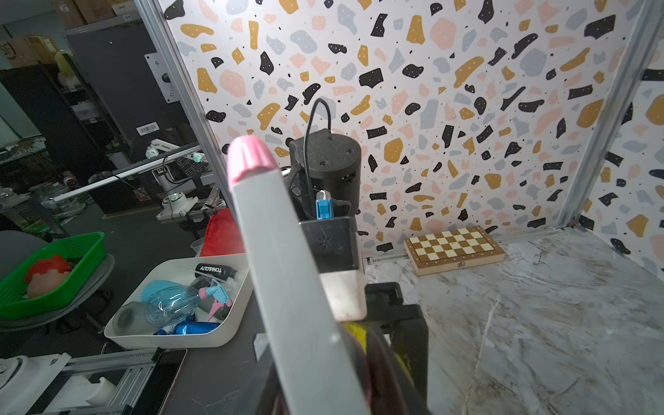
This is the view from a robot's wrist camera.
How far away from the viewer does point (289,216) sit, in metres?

I'd estimate 0.077 m.

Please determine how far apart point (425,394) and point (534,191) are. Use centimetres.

Straight line: 81.0 cm.

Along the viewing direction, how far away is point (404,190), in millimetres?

Maybe 712 mm.

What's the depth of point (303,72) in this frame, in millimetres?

Close to 557 mm.

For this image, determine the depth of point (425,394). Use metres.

Its depth is about 0.155 m.

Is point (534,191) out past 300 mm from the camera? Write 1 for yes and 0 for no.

1

